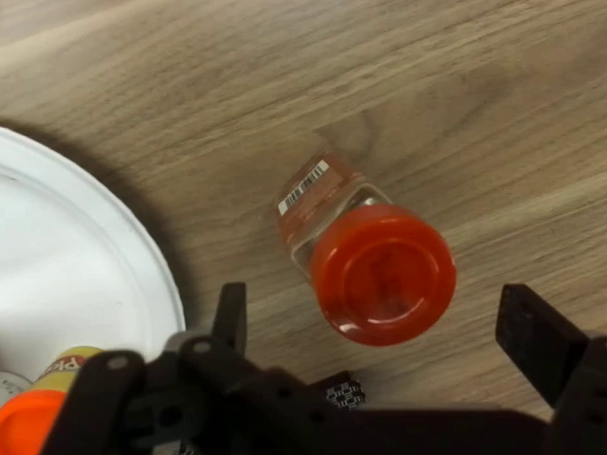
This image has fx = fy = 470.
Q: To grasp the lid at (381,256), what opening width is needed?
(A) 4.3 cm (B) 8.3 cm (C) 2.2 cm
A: (A)
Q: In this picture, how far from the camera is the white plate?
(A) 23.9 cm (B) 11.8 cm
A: (A)
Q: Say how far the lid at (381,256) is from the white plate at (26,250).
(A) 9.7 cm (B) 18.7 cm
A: (B)
